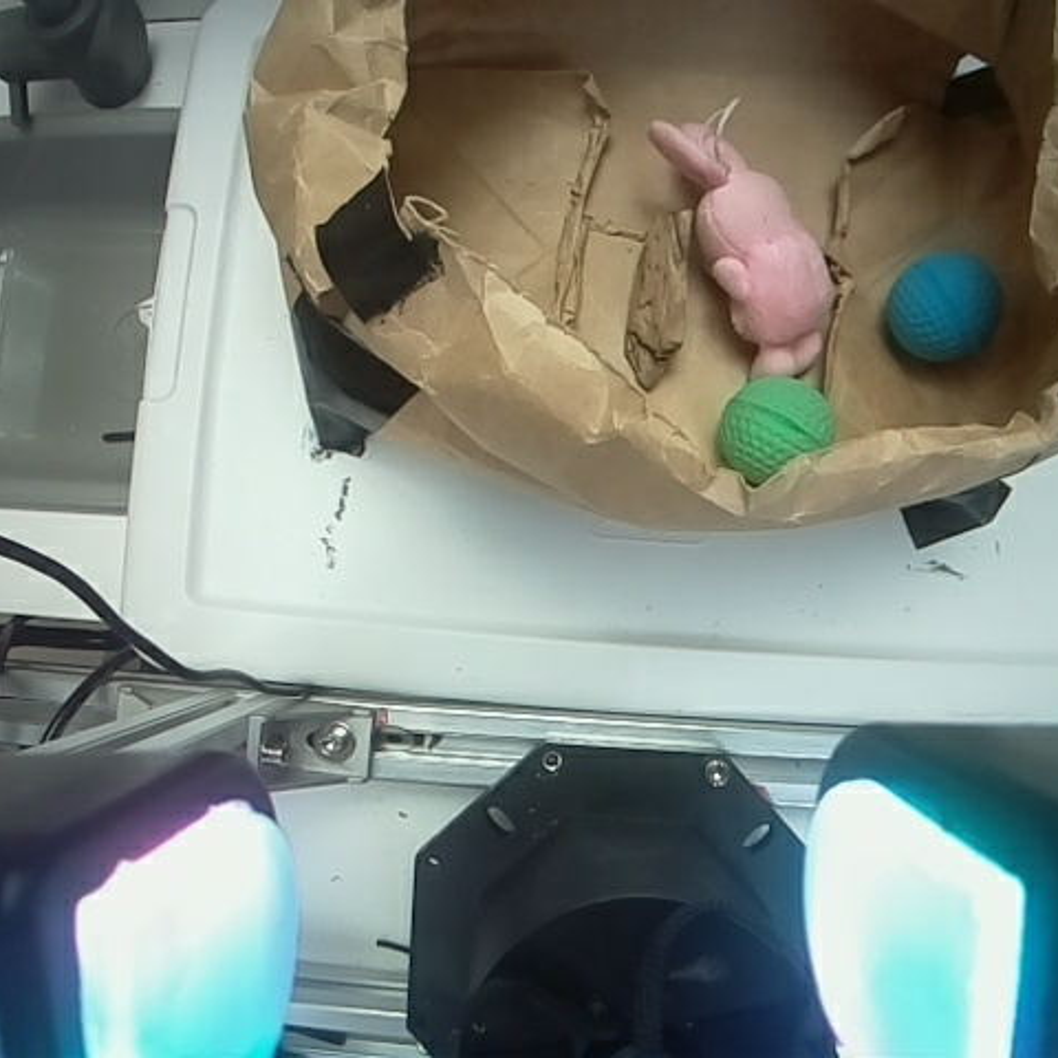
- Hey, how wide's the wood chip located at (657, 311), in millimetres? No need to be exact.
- 20 mm
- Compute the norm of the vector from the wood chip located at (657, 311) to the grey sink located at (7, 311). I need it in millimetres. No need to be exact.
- 335 mm
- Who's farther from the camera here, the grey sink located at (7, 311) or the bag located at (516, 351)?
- The grey sink
